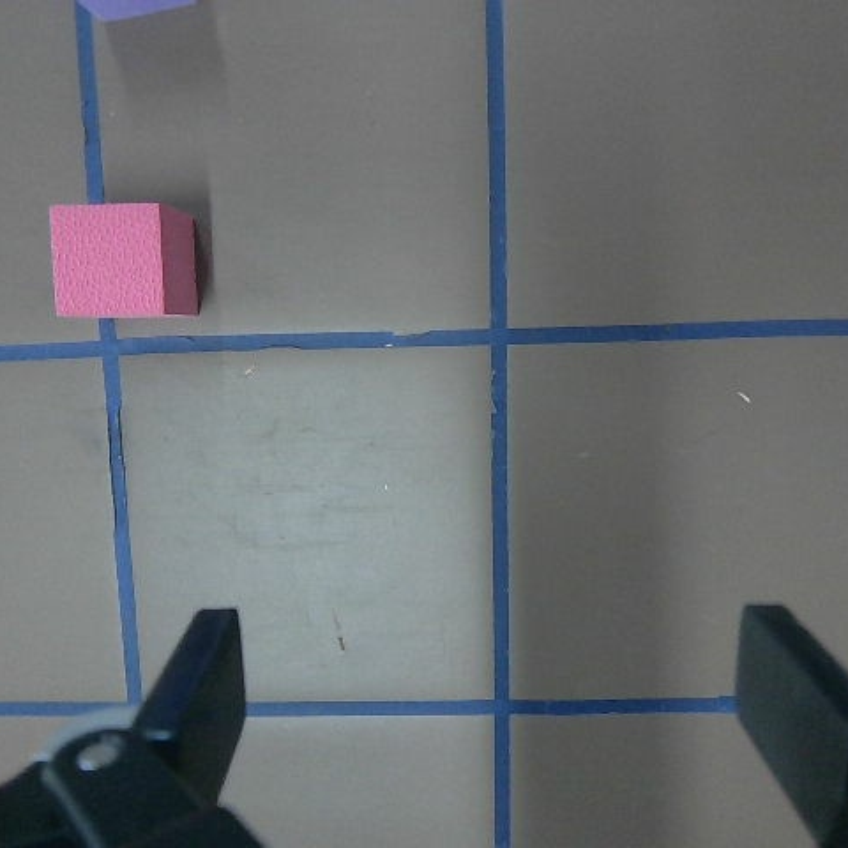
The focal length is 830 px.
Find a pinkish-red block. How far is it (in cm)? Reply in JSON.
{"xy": [124, 260], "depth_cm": 44.2}
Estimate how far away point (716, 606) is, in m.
0.518
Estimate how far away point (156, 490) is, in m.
0.521
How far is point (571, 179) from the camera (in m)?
0.484
